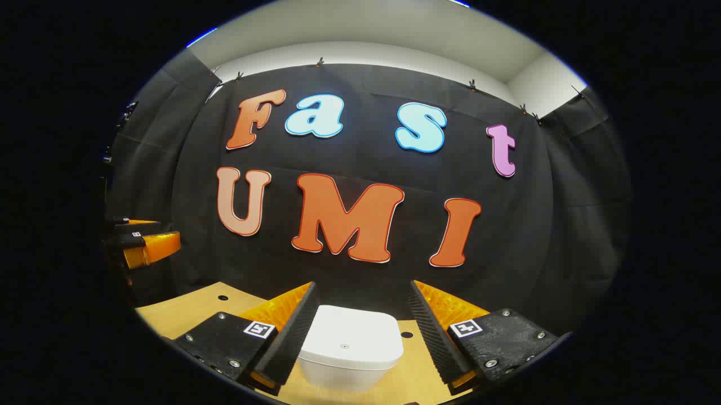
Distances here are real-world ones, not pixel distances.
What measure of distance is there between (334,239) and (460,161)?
0.506 metres

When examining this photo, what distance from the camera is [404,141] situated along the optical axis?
523 millimetres

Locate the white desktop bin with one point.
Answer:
(349, 346)

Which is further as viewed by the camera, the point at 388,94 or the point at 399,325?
the point at 399,325

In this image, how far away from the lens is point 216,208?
1.866 feet

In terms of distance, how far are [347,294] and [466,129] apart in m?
0.807

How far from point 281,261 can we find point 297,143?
18.40 inches

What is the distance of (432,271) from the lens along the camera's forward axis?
552 millimetres

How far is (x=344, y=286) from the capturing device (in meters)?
0.574

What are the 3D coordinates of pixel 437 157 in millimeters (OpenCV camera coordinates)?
(241, -181, 521)

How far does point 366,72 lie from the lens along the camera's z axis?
509 millimetres

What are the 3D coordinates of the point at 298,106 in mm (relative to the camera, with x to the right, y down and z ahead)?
(-229, -415, 521)

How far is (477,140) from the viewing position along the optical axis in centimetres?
51.5

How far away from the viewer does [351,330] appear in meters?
0.311

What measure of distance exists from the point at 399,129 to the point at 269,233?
587 millimetres

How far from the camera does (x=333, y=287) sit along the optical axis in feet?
1.896
